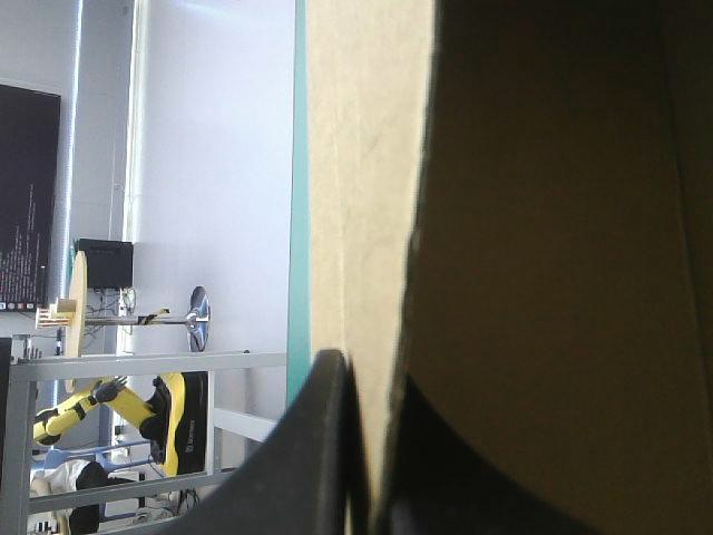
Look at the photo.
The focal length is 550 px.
So which is further, the surface at (x=80, y=101) or the surface at (x=404, y=478)? the surface at (x=80, y=101)
Which is nearest the camera out of the surface at (x=442, y=506) and the surface at (x=58, y=280)? the surface at (x=442, y=506)
What's the depth of the surface at (x=96, y=249) in this frame? Use metres. 3.95 m
What's the depth to the surface at (x=67, y=119)? Use metres. 4.02 m
